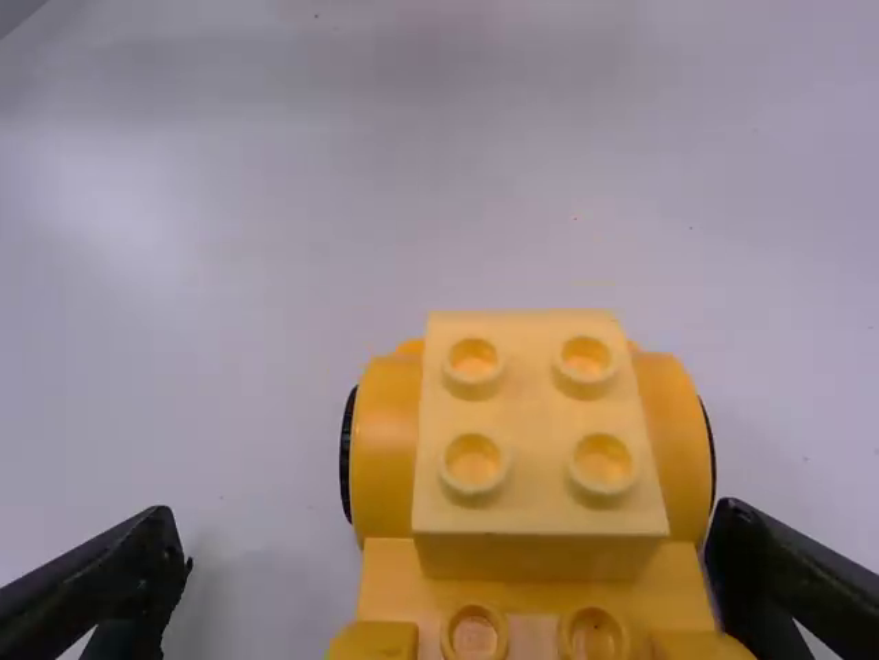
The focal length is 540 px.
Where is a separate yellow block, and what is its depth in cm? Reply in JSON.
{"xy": [539, 481], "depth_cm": 7.0}
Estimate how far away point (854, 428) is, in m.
0.112
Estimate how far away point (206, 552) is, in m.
0.106
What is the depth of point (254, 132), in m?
0.209
